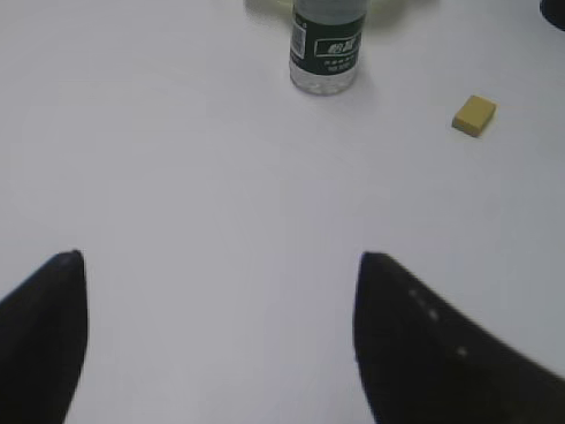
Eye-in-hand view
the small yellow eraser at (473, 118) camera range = 45.0 cm
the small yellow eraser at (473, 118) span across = 2.2 cm
